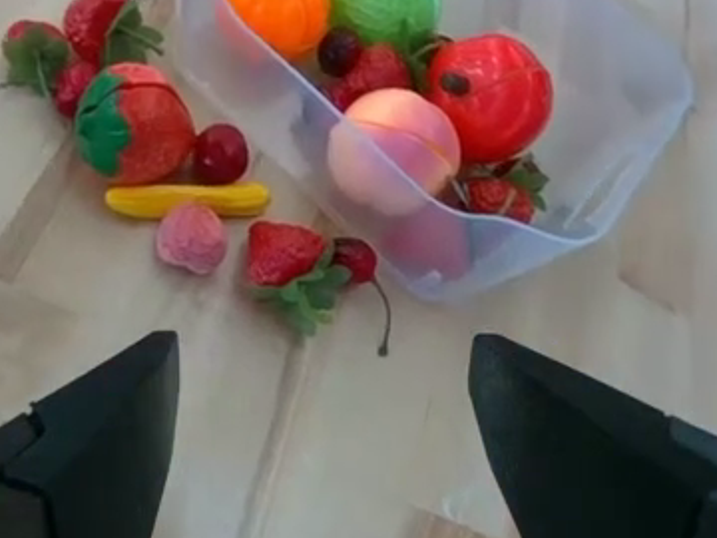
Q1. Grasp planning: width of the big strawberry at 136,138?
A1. The span of the big strawberry at 136,138 from edge to edge is 41 mm.

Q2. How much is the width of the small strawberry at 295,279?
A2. The small strawberry at 295,279 has a width of 43 mm.

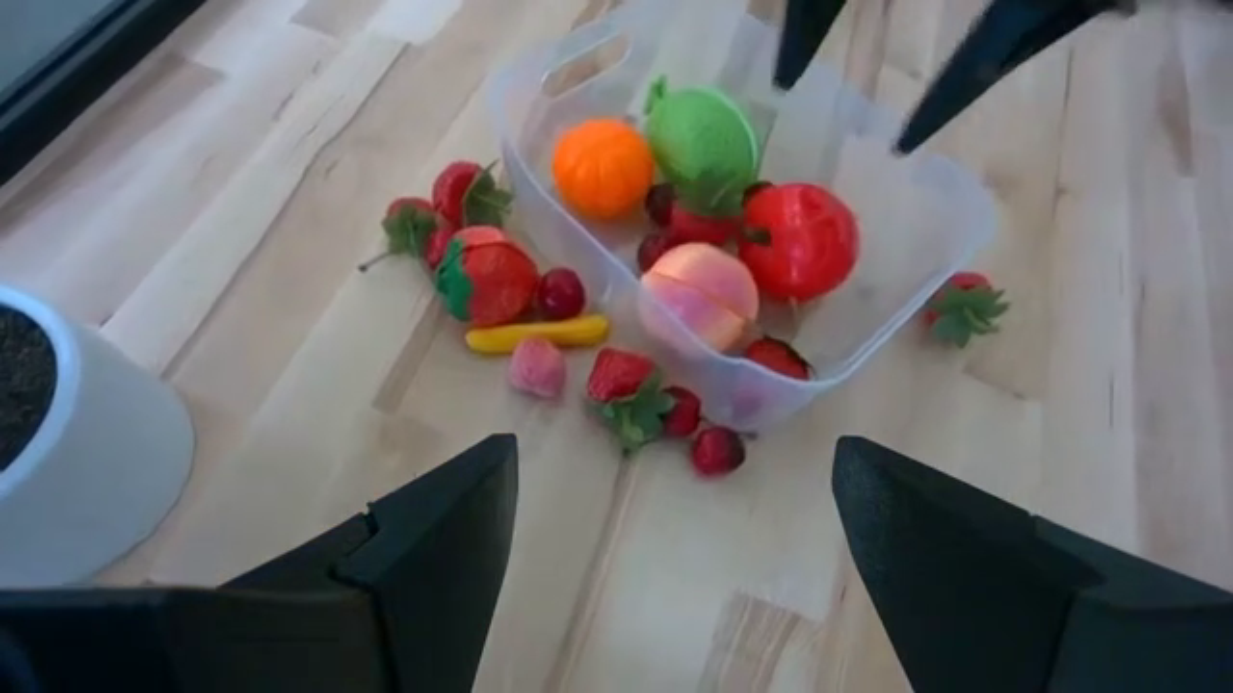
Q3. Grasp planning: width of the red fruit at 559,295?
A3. The span of the red fruit at 559,295 from edge to edge is 23 mm.

